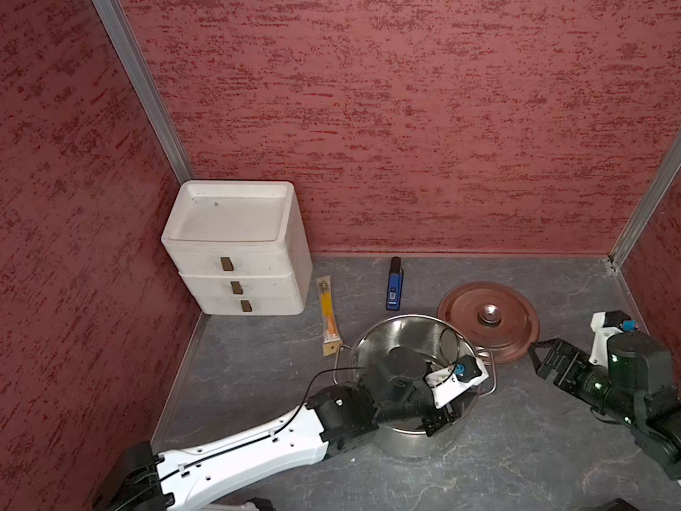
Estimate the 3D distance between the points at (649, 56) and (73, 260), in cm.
115.6
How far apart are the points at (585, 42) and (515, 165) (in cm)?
28.9
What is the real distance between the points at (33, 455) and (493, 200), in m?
1.070
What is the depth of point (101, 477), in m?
0.773
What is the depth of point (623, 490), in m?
0.826
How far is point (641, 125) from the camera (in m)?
0.955
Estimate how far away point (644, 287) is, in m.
1.142
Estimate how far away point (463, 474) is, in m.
0.842
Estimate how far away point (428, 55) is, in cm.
83.6
